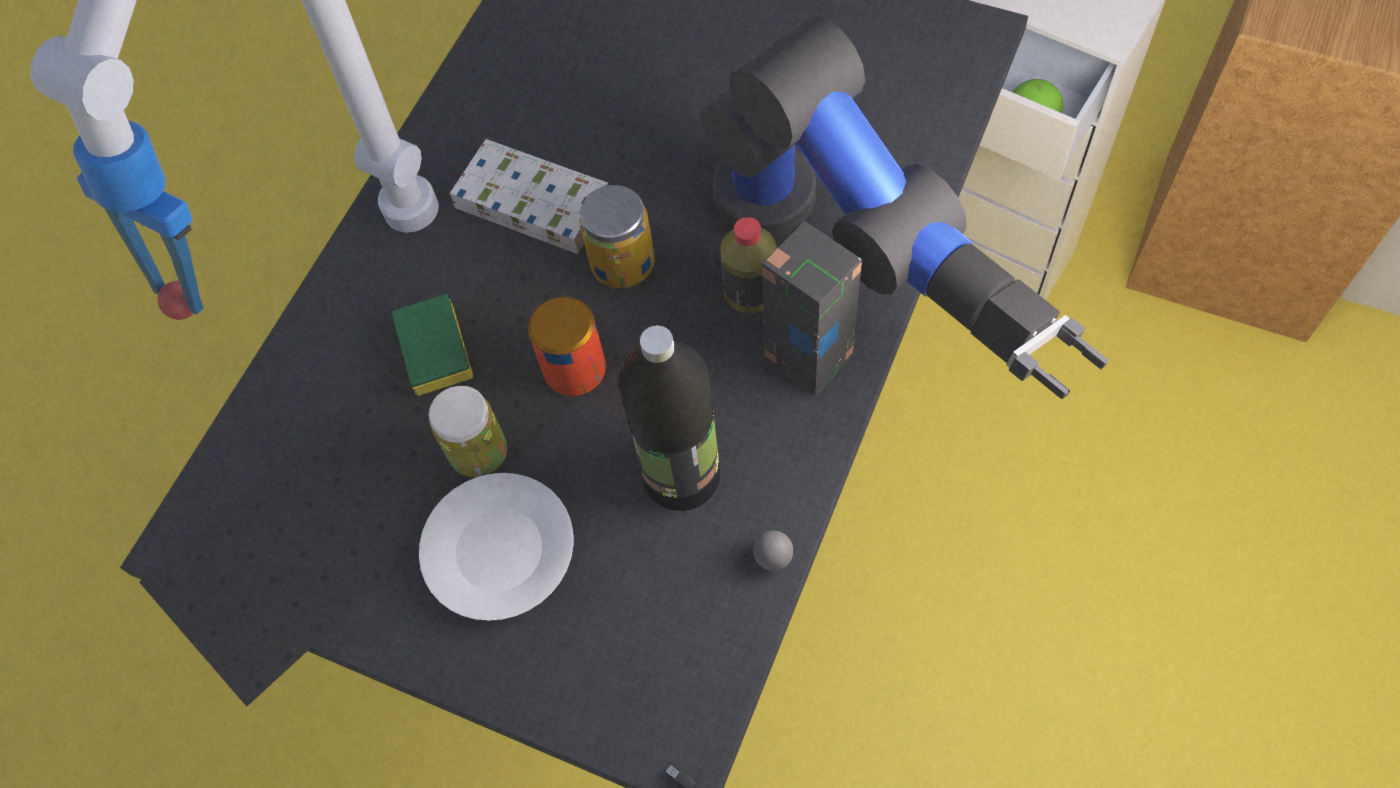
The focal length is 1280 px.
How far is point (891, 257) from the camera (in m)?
1.32
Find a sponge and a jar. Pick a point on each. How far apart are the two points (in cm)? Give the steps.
Sponge: pixel (432, 344), depth: about 150.9 cm
Jar: pixel (617, 236), depth: about 146.4 cm
Gap in the image plane: about 25.2 cm
Depth gap = 150.9 - 146.4 = 4.5 cm
Distance = sqrt(gap in the image plane^2 + depth gap^2) = sqrt(25.2^2 + 4.5^2) = 25.6 cm
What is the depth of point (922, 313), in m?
2.48
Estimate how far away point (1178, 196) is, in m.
2.20
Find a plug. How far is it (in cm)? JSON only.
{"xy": [680, 778], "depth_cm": 128.4}
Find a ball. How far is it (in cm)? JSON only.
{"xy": [773, 550], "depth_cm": 135.5}
